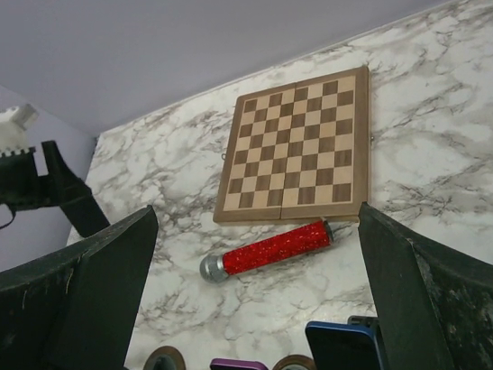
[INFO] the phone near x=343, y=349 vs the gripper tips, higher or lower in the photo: lower
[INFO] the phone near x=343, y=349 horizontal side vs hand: right
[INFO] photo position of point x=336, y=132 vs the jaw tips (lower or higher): higher
